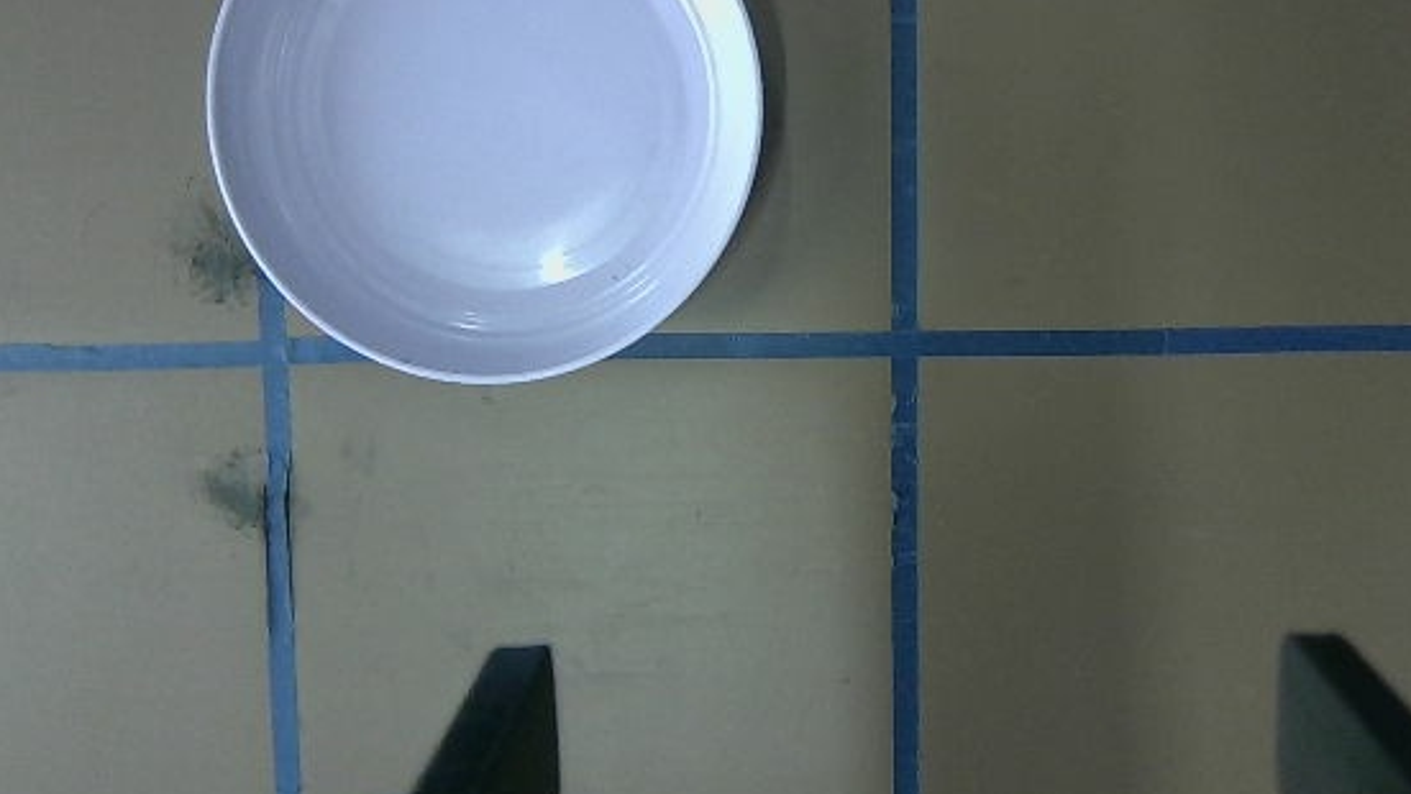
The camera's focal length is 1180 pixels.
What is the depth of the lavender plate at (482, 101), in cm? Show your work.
True span ≈ 20.0 cm
Edges: (206, 102), (761, 102)
Span in pixels = 761 - 206 = 555 px
Distance = focal length · true span / span in pixels = 1180 · 20.0 / 555 = 42.5 cm
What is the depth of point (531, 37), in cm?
44.3
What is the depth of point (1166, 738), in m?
0.45
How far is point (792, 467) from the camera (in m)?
0.45
